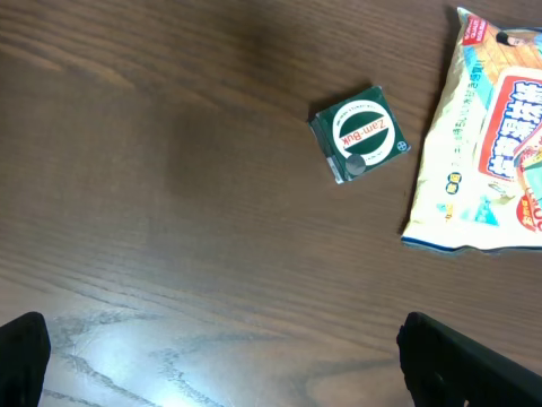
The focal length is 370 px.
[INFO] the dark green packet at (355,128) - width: 6.4 centimetres
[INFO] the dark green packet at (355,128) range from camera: 30.2 centimetres
